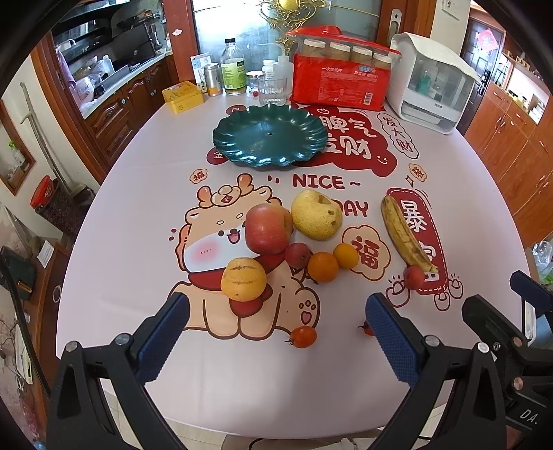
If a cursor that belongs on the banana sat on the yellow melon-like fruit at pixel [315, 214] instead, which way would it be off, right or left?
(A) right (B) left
(B) left
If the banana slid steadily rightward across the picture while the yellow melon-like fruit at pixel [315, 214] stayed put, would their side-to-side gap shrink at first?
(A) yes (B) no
(B) no
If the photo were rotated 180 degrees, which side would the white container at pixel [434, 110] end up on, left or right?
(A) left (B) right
(A) left
